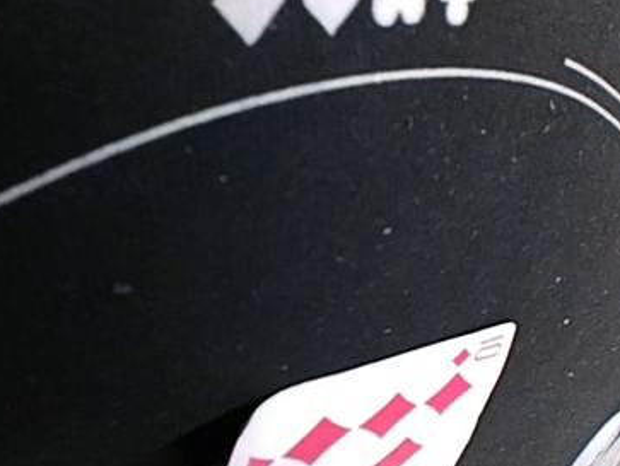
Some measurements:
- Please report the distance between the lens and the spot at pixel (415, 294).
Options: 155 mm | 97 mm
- 97 mm
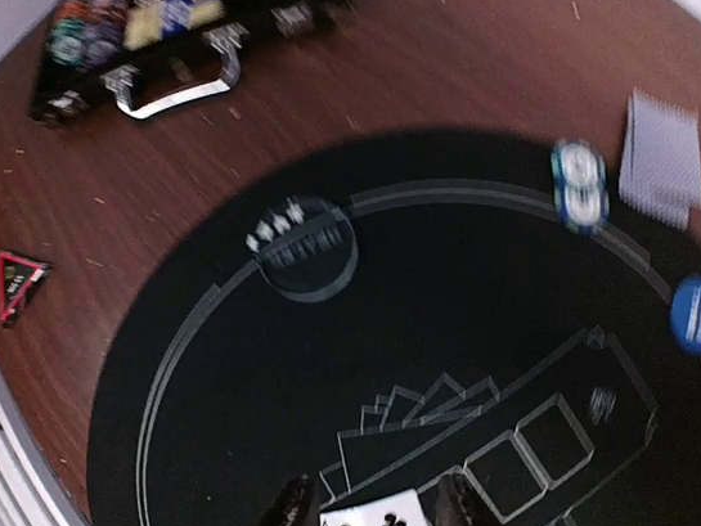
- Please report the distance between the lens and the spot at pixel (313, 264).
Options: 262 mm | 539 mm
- 262 mm
